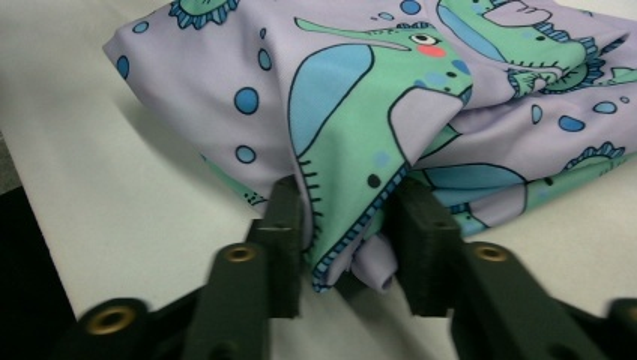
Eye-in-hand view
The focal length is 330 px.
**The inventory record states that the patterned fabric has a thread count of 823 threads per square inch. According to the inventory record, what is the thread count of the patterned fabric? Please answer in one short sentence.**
The recorded thread count is 823 threads per square inch.

**How far off is the surface at column 580, row 300 from whoever took this picture (cm)? Format: JSON**
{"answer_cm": 10.1}

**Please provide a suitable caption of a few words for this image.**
Robotic gripper grasping seahorse-print fabric

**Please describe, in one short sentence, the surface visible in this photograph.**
The surface is plain, smooth and off-white.

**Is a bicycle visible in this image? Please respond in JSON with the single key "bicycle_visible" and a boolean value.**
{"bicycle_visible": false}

